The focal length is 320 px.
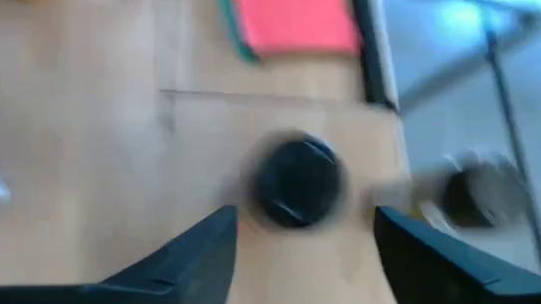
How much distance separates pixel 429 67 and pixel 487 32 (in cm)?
54.7

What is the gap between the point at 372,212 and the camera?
0.261m

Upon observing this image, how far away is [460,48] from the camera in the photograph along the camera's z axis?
1655 millimetres

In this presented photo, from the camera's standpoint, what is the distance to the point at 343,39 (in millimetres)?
342

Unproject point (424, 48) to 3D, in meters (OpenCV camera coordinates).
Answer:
(0.750, -0.507, 1.569)

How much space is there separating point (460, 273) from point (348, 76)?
12.26 inches

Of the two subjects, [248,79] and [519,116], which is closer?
[248,79]

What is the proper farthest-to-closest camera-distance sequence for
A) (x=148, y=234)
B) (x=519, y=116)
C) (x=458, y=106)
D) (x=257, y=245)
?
(x=519, y=116) → (x=458, y=106) → (x=148, y=234) → (x=257, y=245)

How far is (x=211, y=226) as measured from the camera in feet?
0.286

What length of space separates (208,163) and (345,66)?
0.202m

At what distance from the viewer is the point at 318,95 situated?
33.2cm

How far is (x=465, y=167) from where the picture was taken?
0.608 ft

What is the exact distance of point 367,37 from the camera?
0.354 meters

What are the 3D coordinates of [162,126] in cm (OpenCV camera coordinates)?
(-9.1, -2.1, 27.5)

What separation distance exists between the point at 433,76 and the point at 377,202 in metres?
1.509

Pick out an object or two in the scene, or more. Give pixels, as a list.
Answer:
- black lid (296, 178)

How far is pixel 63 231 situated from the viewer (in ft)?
0.761
